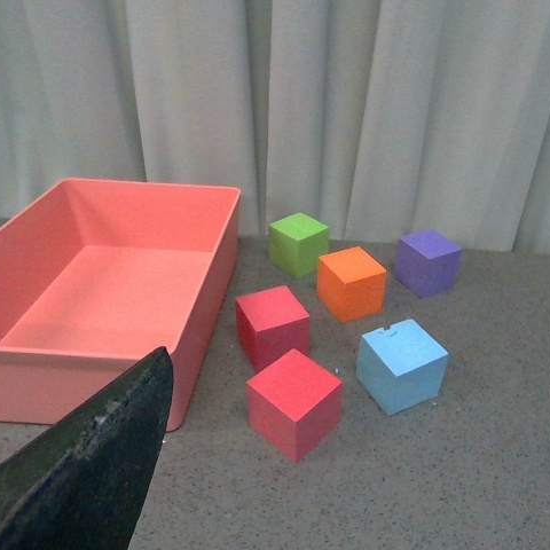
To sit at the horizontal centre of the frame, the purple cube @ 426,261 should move left.
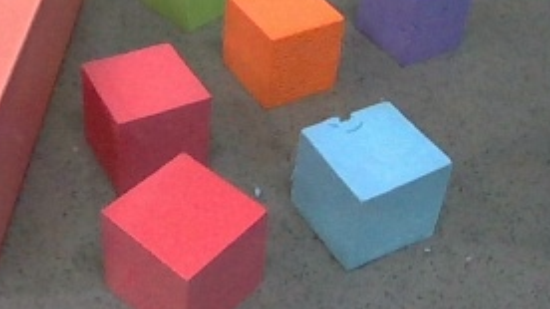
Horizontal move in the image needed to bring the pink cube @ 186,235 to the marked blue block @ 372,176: right.
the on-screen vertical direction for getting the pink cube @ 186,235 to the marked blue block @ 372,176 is up
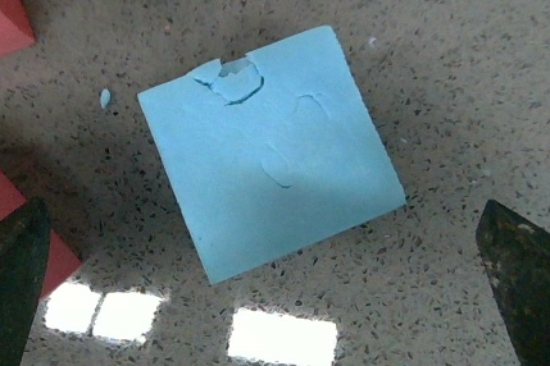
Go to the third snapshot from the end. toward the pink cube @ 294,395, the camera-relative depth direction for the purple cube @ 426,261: closer
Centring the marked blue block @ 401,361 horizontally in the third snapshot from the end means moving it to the left.
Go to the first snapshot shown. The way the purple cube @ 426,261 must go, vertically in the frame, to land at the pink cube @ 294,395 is down.
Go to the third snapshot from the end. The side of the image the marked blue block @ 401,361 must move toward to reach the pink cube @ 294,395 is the left.
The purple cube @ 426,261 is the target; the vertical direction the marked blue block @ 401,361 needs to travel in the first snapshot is up.
